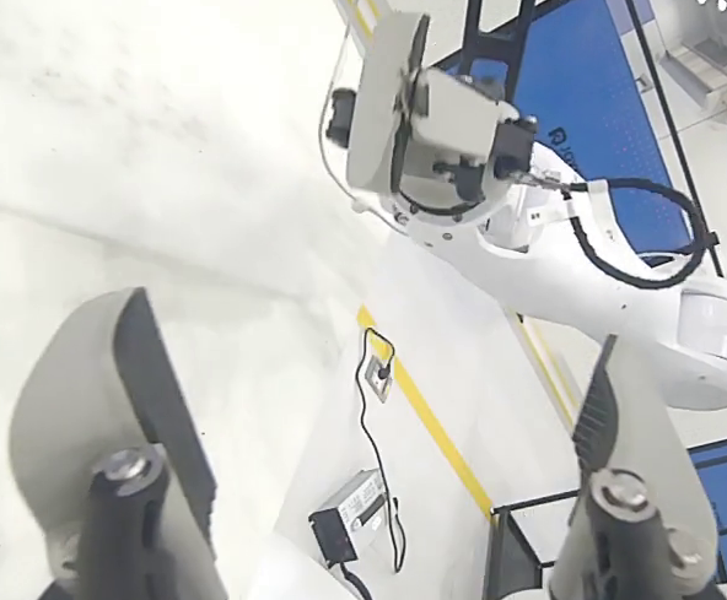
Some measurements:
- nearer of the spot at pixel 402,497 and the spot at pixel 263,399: spot at pixel 263,399
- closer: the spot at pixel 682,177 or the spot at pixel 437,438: spot at pixel 437,438
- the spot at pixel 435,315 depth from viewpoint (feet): 8.7
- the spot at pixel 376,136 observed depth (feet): 0.7
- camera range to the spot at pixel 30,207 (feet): 0.8
